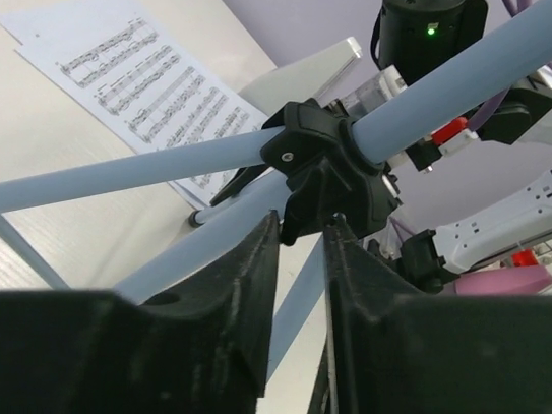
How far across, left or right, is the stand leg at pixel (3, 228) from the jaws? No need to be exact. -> left 24 centimetres
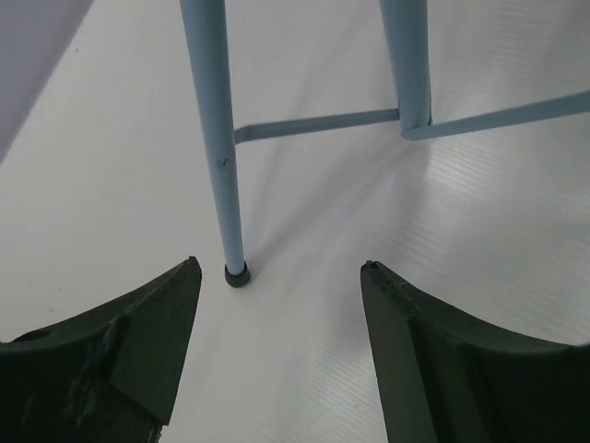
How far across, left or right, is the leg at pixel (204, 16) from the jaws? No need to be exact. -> left 2 centimetres
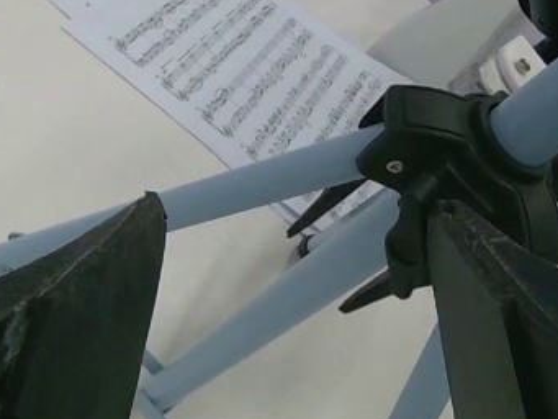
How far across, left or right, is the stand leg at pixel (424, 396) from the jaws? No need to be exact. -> right 4 centimetres
